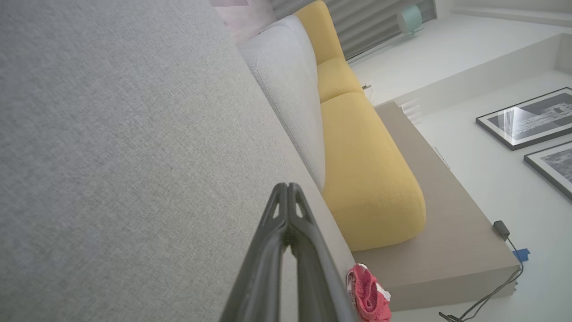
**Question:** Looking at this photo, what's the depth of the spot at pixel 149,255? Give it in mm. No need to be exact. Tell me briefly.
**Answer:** It's roughly 147mm from the lens.

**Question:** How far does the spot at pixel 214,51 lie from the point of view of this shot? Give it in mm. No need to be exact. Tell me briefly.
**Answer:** I'd estimate 308mm.

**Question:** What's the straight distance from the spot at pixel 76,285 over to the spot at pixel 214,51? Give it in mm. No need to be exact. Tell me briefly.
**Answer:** Around 304mm.

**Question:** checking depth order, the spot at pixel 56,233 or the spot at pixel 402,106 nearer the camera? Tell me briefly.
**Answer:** The spot at pixel 56,233 is the nearer one.

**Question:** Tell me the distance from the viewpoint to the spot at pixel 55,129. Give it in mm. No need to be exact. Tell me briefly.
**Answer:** Close to 117mm.

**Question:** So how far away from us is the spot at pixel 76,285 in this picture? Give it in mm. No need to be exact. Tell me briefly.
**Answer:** Roughly 111mm.

